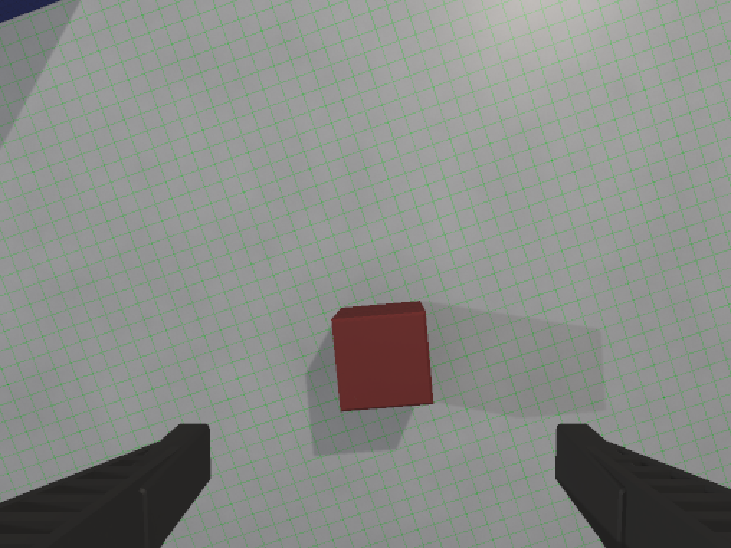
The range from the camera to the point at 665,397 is twenty-four centimetres.
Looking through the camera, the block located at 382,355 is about twenty-one centimetres away.
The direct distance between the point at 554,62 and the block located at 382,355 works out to seventeen centimetres.
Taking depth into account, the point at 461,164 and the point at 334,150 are seven centimetres apart.
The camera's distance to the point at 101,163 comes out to twenty-five centimetres.
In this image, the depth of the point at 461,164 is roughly twenty-four centimetres.
